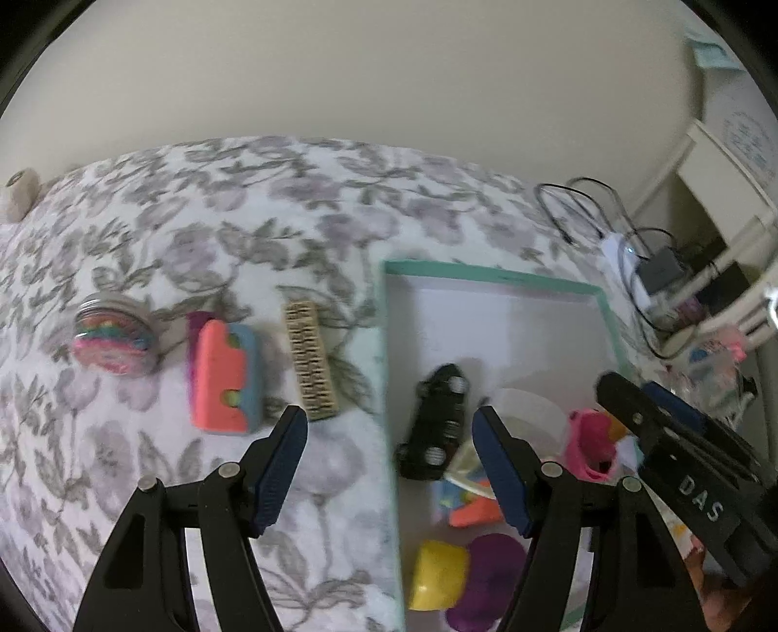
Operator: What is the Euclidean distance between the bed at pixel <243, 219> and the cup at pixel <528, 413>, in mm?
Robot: 277
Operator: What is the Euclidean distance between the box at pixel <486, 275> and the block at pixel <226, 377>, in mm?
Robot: 205
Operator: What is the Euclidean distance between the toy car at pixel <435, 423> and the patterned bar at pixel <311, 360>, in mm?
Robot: 85
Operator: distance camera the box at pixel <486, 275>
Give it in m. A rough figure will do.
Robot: 0.23
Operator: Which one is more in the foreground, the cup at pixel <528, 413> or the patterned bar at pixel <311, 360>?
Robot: cup
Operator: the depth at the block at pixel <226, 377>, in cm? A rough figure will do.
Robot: 16
